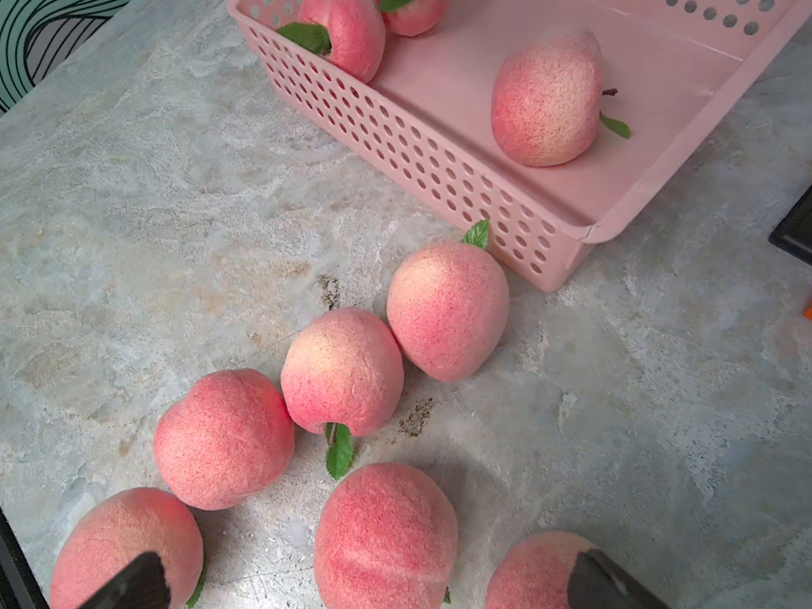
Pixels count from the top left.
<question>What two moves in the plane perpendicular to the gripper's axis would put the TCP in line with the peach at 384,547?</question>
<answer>right by 1.1cm / down by 7.8cm</answer>
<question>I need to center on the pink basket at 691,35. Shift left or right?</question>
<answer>right</answer>
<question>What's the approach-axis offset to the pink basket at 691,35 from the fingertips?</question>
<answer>32.6cm</answer>
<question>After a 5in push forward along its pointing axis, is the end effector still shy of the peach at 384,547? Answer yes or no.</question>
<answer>no</answer>
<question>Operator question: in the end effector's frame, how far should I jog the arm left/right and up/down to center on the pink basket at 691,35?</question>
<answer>right by 25.7cm / up by 14.1cm</answer>
